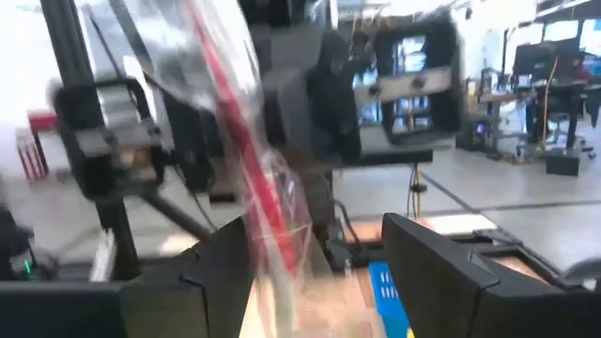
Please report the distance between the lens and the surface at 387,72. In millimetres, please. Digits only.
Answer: 139
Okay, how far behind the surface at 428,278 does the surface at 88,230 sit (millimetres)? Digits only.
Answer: 2701
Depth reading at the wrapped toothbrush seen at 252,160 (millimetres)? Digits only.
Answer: 67
